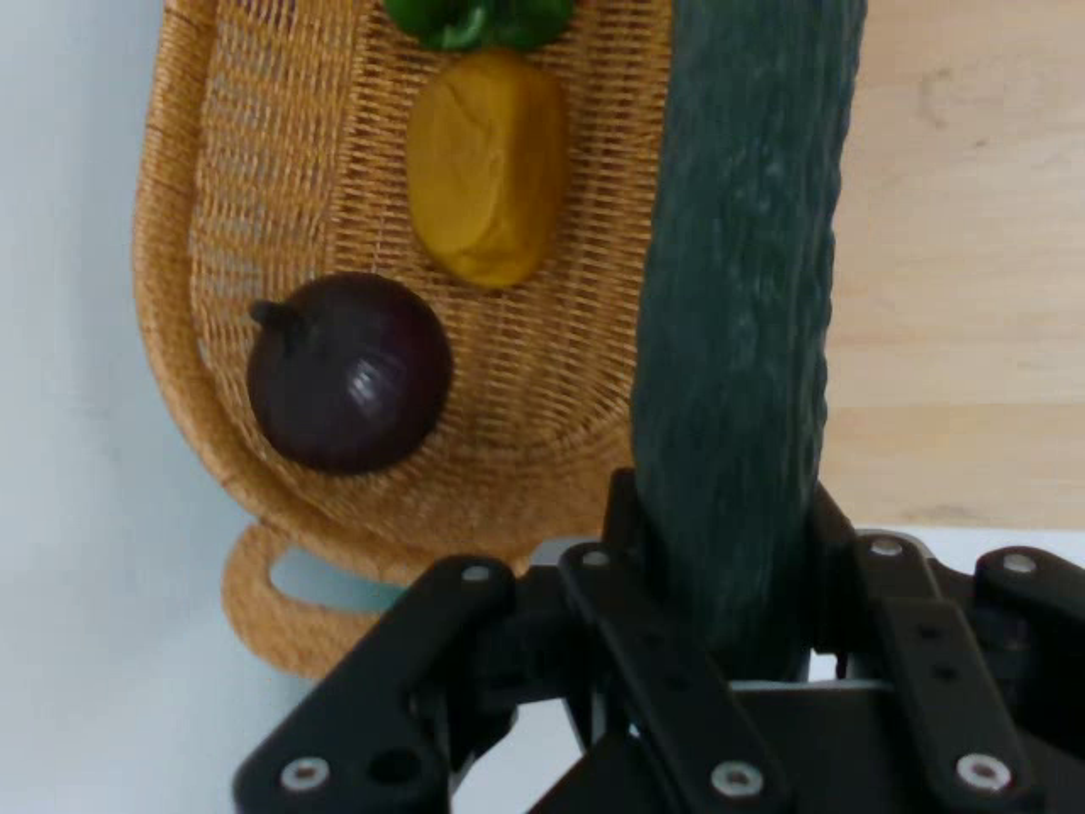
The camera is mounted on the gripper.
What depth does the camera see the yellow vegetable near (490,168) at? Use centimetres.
It's about 37.7 centimetres away.
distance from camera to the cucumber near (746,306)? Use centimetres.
15.3 centimetres or so.
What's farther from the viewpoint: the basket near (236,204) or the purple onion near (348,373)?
It would be the basket.
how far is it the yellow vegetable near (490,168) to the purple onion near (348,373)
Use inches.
I get 3.6 inches.
